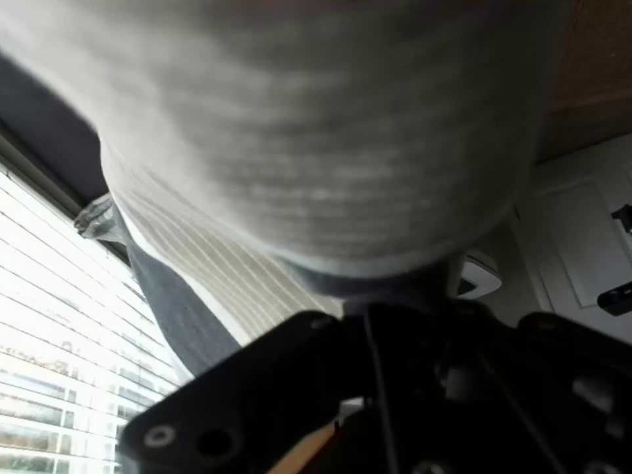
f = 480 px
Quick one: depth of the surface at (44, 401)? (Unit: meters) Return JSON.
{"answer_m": 0.855}
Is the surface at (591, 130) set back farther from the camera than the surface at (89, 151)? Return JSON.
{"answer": true}
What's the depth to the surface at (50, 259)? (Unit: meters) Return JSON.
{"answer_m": 0.923}
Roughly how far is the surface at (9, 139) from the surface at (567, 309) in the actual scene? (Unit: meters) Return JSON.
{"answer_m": 2.247}
